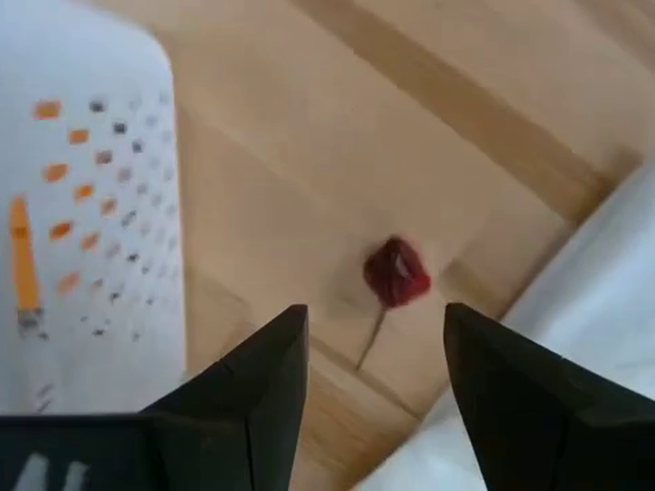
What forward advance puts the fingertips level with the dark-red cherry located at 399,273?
approx. 2.3 cm
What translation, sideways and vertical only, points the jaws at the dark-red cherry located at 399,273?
right 0.7 cm and up 0.2 cm
